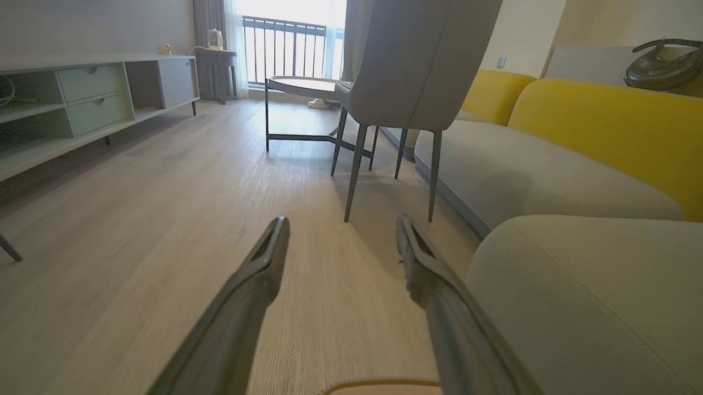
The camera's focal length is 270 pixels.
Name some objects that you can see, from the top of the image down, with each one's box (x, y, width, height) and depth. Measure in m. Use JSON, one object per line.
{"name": "gray chair", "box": [331, 0, 171, 222], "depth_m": 0.858}
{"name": "gray curtain", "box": [193, 0, 35, 98], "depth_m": 3.131}
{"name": "black metal railing", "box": [242, 16, 102, 69], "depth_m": 3.685}
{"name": "white electric kettle", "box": [208, 29, 16, 21], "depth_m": 3.104}
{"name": "dark side table", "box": [195, 48, 42, 56], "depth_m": 3.291}
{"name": "yellow sofa cushion", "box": [462, 70, 74, 56], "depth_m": 2.017}
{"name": "round coffee table", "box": [265, 76, 113, 89], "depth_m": 1.459}
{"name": "gray sofa", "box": [415, 121, 270, 116], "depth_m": 1.030}
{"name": "gray sofa", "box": [465, 216, 238, 179], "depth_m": 0.400}

